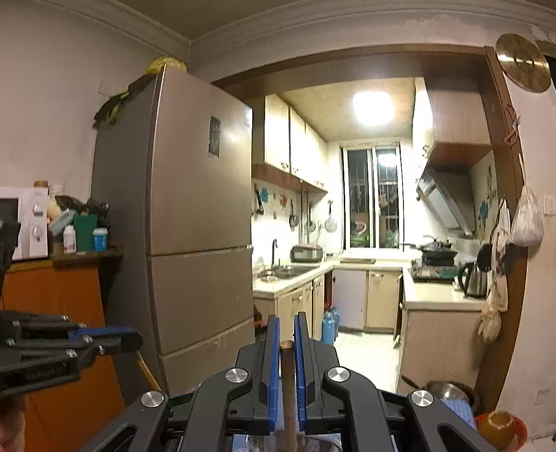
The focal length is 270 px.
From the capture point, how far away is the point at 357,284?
2.82 metres

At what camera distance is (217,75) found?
5.106 ft

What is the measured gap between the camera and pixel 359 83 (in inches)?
75.29

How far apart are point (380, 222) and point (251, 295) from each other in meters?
2.51

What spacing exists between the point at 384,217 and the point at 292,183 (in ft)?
4.32

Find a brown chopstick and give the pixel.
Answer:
(288,413)

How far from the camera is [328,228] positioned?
3.44m

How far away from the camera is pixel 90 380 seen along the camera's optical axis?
72.9cm

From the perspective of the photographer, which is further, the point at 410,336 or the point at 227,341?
the point at 410,336

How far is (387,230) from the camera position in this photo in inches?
128.84

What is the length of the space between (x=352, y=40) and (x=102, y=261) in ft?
5.39

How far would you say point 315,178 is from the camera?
289.6cm

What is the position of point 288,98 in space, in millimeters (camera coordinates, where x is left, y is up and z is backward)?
(-90, 1123, -2239)

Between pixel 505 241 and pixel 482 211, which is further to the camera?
pixel 482 211

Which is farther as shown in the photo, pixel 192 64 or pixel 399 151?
pixel 399 151

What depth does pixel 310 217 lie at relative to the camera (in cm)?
351.0

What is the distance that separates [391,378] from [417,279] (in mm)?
819

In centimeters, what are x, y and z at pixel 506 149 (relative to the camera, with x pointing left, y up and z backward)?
(-107.8, 39.6, -93.4)
